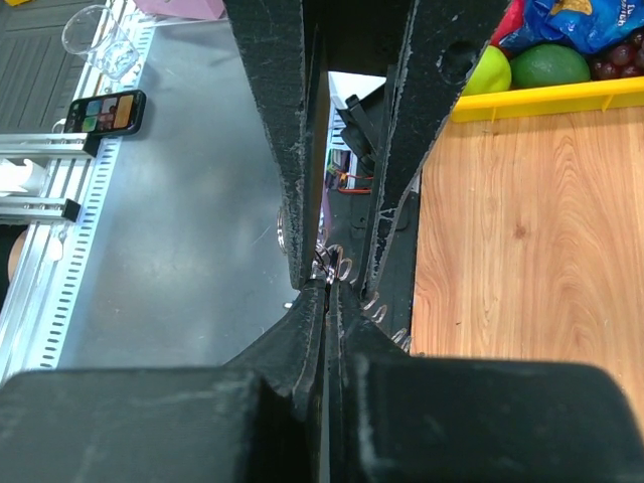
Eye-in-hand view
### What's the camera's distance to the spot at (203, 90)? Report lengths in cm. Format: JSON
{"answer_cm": 67.5}

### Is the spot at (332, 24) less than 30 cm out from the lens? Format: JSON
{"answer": true}

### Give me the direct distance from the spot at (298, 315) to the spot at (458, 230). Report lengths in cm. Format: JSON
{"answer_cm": 43.5}

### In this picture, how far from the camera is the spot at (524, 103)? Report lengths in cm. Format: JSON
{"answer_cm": 49.6}

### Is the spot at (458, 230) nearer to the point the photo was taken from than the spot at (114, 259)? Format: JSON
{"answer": true}

